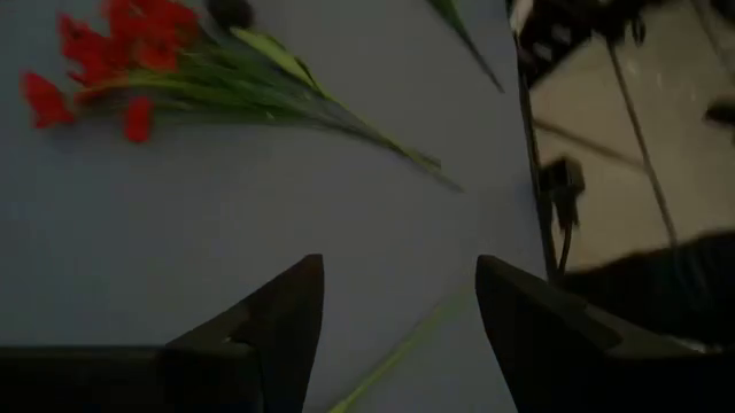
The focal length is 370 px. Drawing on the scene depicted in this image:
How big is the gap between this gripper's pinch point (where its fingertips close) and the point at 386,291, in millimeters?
231

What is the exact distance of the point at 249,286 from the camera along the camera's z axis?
291 mm

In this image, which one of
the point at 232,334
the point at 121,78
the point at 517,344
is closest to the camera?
the point at 232,334

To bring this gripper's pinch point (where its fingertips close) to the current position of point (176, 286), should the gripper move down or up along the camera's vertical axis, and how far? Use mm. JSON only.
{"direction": "down", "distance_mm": 37}

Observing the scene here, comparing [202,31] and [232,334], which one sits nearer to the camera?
[232,334]

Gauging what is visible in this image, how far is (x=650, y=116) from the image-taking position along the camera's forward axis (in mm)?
2434

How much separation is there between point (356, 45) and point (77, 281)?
0.368m

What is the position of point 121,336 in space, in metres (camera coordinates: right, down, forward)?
(-0.167, 0.085, 0.247)

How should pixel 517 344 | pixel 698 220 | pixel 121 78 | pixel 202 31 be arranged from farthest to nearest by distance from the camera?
pixel 698 220 > pixel 202 31 > pixel 121 78 > pixel 517 344

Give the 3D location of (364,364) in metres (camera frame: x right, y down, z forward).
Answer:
(-0.004, 0.125, 0.301)

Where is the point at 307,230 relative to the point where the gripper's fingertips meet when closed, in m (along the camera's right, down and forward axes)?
(-0.065, -0.001, 0.220)

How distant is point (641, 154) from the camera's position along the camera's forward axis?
2213mm

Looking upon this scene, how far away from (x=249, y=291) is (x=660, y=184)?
2.603 meters

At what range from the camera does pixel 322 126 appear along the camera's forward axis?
0.381 metres

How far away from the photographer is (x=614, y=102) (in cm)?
233.8

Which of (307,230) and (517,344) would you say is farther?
(307,230)

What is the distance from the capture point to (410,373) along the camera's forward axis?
1.022ft

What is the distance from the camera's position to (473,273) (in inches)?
14.87

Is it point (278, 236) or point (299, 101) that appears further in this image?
point (299, 101)

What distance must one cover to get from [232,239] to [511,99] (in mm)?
425

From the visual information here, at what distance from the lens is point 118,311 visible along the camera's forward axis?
0.252m

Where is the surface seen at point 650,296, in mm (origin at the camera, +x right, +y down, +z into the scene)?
(354, 109, 463)

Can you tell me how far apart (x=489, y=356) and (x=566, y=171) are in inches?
9.08

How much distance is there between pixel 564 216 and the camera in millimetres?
429

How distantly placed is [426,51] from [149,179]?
0.374 metres

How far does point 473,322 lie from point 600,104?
2.432 meters

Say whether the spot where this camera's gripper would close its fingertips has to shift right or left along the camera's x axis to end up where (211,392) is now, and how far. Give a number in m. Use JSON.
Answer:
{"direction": "left", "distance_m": 0.029}
